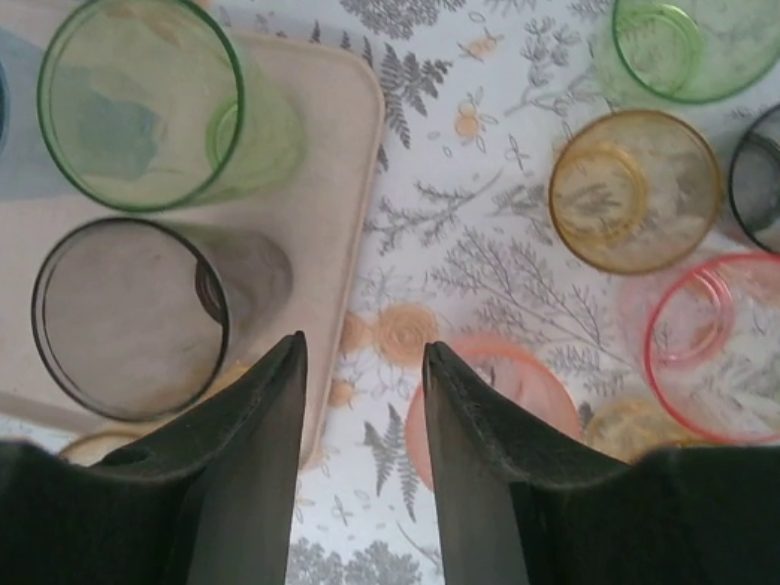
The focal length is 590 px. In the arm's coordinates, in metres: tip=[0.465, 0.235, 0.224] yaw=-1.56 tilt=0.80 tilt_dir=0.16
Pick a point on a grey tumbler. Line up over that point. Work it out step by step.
Grey tumbler: pixel (129, 316)
Going straight down, the gripper lands at: (422, 279)
Offset right in the image ≈ -0.112 m
Offset up in the image ≈ -0.006 m
Image right, in the arm's axes = (cos(yaw), sin(yaw)) = (cos(-1.56), sin(-1.56)) = (0.011, -1.000)
Image up, in the arm's axes = (-sin(yaw), cos(yaw)) = (1.000, 0.011)
Move = offset right · image right + offset up · image up = -0.112 · (0.011, -1.000) + (-0.006) · (1.000, 0.011) = (-0.007, 0.112) m
New position = tip + move = (0.465, 0.235) + (-0.007, 0.112) = (0.458, 0.347) m
Distance to move = √((-0.007)² + 0.112²) = 0.112 m
Already lined up (within 0.02 m)? 0.112 ≥ 0.02, so no
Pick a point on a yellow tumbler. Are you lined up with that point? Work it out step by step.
Yellow tumbler: pixel (634, 190)
Going straight down, the gripper lands at: (422, 279)
Offset right in the image ≈ 0.120 m
Offset up in the image ≈ 0.053 m
Image right, in the arm's axes = (cos(yaw), sin(yaw)) = (cos(-1.56), sin(-1.56)) = (0.011, -1.000)
Image up, in the arm's axes = (-sin(yaw), cos(yaw)) = (1.000, 0.011)
Move = offset right · image right + offset up · image up = 0.120 · (0.011, -1.000) + 0.053 · (1.000, 0.011) = (0.054, -0.119) m
New position = tip + move = (0.465, 0.235) + (0.054, -0.119) = (0.519, 0.116) m
Distance to move = √(0.054² + (-0.119)²) = 0.131 m
Lined up (within 0.02 m)? 0.131 ≥ 0.02, so no
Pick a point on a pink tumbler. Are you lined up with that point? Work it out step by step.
Pink tumbler: pixel (741, 344)
Going straight down, the gripper lands at: (422, 279)
Offset right in the image ≈ 0.184 m
Offset up in the image ≈ -0.034 m
Image right, in the arm's axes = (cos(yaw), sin(yaw)) = (cos(-1.56), sin(-1.56)) = (0.011, -1.000)
Image up, in the arm's axes = (-sin(yaw), cos(yaw)) = (1.000, 0.011)
Move = offset right · image right + offset up · image up = 0.184 · (0.011, -1.000) + (-0.034) · (1.000, 0.011) = (-0.032, -0.184) m
New position = tip + move = (0.465, 0.235) + (-0.032, -0.184) = (0.433, 0.051) m
Distance to move = √((-0.032)² + (-0.184)²) = 0.187 m
Lined up (within 0.02 m)? 0.187 ≥ 0.02, so no
